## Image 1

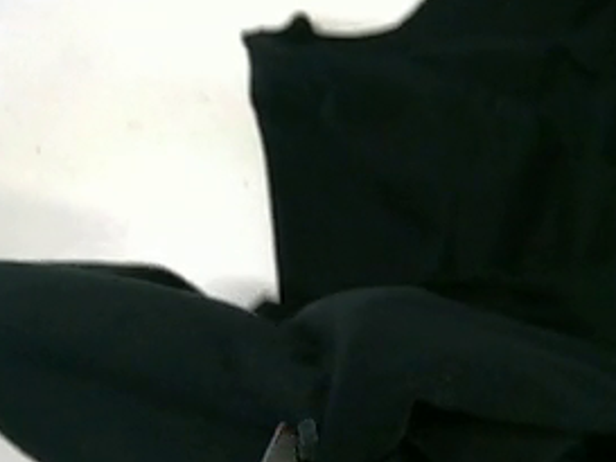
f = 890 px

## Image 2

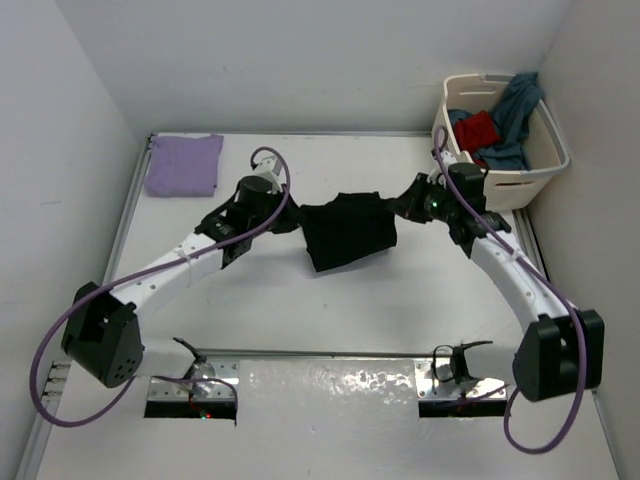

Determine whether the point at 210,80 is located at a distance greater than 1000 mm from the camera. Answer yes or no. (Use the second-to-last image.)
no
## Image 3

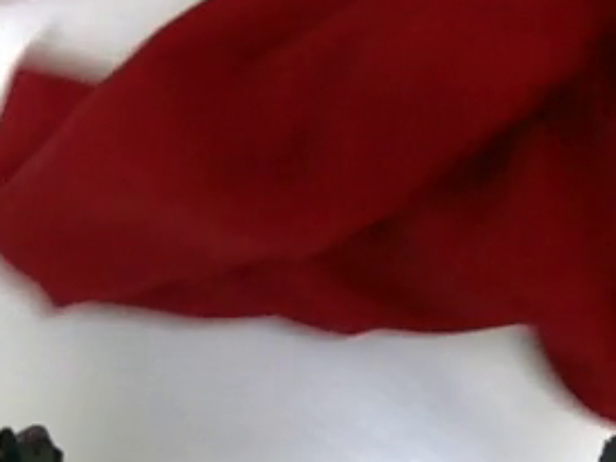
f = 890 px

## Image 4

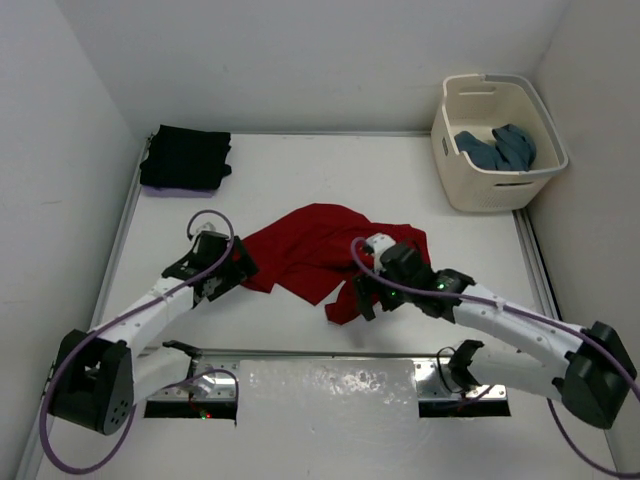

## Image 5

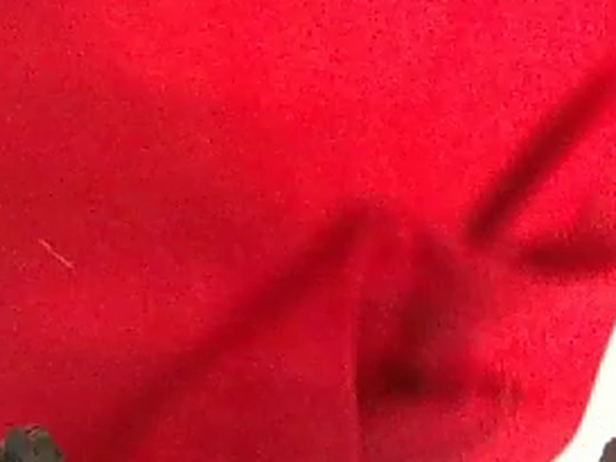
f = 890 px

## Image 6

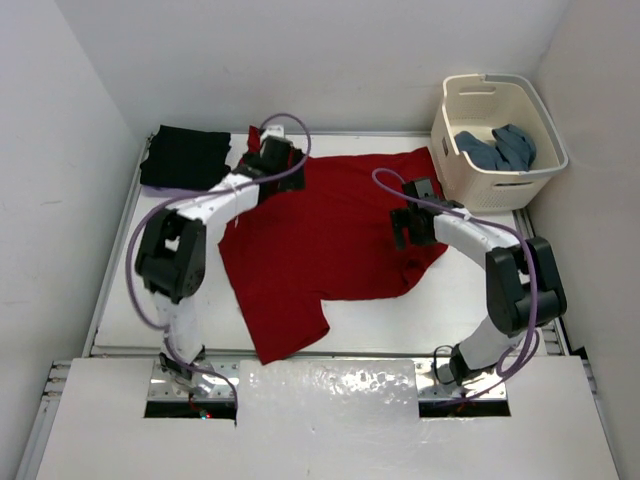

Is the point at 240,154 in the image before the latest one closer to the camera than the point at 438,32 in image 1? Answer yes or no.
yes
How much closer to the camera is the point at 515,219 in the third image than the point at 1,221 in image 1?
394 mm
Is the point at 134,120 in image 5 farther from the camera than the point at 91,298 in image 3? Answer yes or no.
no
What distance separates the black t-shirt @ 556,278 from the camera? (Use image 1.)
325 mm
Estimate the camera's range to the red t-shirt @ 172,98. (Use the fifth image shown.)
176 mm
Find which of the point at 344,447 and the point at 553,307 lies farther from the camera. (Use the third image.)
the point at 344,447
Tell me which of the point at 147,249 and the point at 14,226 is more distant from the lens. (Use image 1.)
the point at 14,226
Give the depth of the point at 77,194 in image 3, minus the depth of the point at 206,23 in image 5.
31 mm
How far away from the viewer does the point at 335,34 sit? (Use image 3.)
187 mm
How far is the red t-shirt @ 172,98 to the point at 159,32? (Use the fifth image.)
12 mm
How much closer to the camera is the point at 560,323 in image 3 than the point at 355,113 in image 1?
190 mm
